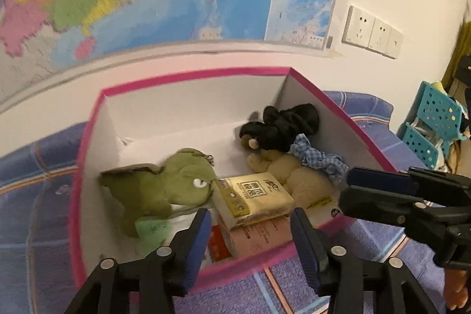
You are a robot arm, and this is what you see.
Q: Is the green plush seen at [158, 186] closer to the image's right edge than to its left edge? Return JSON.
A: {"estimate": "no"}
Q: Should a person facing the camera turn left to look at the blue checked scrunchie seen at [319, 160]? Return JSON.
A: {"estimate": "yes"}
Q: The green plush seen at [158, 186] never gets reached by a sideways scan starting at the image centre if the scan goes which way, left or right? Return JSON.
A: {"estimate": "right"}
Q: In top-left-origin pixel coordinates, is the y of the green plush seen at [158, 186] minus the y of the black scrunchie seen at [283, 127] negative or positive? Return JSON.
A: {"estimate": "positive"}
